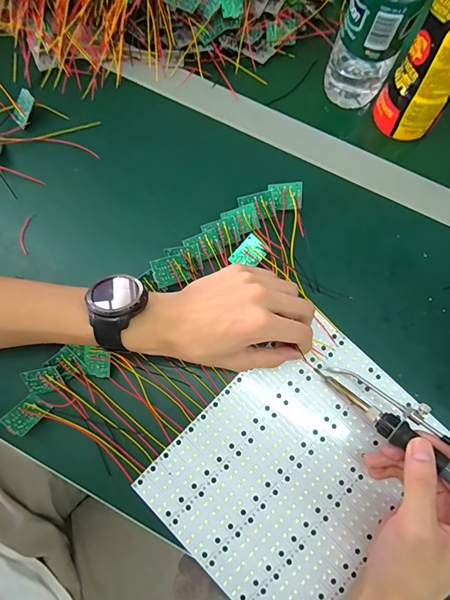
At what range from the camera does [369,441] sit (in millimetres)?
314

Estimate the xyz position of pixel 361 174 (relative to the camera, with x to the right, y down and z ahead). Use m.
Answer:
(0.148, -0.136, 0.383)

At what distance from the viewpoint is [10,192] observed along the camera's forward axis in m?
0.365

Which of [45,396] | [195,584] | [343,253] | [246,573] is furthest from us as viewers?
[195,584]

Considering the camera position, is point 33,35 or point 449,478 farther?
point 33,35

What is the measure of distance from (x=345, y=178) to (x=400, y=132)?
8.4cm

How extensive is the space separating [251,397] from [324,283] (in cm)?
13.4

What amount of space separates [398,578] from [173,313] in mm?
250

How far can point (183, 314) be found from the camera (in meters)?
0.278

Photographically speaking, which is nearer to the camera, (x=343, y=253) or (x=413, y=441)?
(x=413, y=441)

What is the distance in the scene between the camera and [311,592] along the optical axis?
11.18 inches

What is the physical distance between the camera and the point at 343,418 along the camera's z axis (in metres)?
0.318

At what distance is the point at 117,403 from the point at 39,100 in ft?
1.128

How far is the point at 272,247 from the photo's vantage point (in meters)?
0.352

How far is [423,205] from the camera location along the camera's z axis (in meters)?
0.375

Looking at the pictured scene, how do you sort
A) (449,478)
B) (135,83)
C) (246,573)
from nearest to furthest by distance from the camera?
(449,478) < (246,573) < (135,83)

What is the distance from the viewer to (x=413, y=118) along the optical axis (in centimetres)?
37.6

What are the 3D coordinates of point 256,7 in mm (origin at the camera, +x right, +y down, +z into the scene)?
(37, -341, 413)

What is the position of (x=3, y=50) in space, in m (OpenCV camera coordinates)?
(-0.265, -0.297, 0.411)

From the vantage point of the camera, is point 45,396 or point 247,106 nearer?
point 45,396

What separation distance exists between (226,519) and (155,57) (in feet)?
1.607

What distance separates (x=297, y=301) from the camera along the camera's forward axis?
0.291 meters

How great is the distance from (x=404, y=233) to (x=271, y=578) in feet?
1.145
